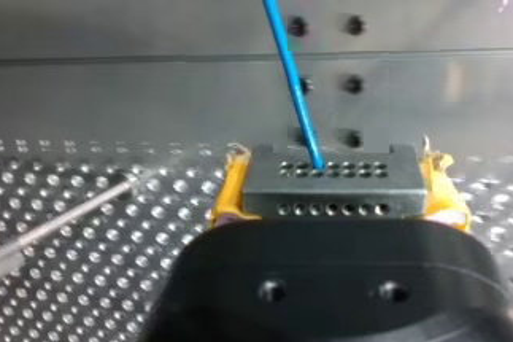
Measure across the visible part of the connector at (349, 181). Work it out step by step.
Real size ≈ 4.3 cm
Opposite edges: (245, 181), (423, 181)
Size in the image = 423 - 245 = 178 px
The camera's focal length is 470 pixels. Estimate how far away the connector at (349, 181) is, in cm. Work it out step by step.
Distance = focal length · real size / size in the image = 470 · 4.3 / 178 = 11.4 cm
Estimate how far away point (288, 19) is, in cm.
25.8
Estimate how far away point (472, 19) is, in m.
0.237
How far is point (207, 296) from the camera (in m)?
0.072
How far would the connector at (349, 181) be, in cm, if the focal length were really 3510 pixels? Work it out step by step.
Distance = focal length · real size / size in the image = 3510 · 4.3 / 178 = 84.8 cm
